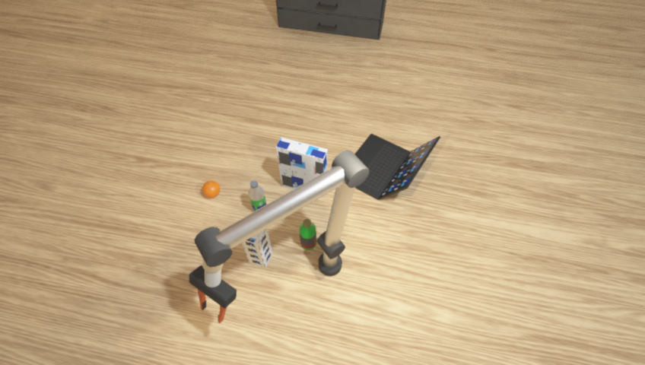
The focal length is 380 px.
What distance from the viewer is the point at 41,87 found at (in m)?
2.088

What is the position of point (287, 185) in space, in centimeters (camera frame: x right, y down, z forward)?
(-15.4, 1.2, 168.0)

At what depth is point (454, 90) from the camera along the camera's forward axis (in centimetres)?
208.2

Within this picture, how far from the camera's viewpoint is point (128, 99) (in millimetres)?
2033

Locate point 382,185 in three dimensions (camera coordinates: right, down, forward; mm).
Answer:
(268, 12, 1694)

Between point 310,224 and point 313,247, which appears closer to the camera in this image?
point 310,224

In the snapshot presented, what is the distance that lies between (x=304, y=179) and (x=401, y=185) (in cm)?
40.3

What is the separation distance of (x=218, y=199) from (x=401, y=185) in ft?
2.593

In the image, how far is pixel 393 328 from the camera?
1.349 m

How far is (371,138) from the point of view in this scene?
185.9 cm

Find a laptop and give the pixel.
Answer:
[390, 166]

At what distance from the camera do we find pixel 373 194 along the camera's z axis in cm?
166.7

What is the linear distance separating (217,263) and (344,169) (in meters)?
0.413

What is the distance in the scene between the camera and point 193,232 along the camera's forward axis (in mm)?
1569

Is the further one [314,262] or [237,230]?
[314,262]

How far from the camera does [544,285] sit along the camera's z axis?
4.727 feet

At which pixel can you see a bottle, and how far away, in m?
[256, 195], 1.505 m

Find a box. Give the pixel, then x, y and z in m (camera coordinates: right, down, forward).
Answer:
(258, 249), at (-0.225, 0.236, 1.338)

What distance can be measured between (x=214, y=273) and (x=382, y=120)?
4.066 feet
